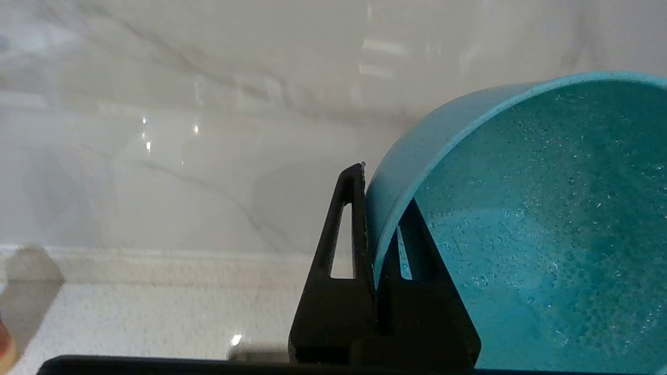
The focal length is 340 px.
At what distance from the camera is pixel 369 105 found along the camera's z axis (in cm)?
33.6

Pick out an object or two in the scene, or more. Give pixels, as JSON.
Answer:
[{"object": "blue bowl", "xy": [521, 217]}]

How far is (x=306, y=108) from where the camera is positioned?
1.106 ft

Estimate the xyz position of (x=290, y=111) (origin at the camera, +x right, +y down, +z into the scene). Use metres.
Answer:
(-0.044, -0.081, 0.337)

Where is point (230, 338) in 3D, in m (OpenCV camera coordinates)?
(-0.128, 0.180, 0.415)

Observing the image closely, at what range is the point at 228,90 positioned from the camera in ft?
1.063

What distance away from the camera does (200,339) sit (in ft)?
1.336

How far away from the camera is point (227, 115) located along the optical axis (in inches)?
12.97

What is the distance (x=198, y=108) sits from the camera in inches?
12.69

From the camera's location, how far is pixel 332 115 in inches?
13.39

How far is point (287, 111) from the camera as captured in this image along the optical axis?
0.337 metres
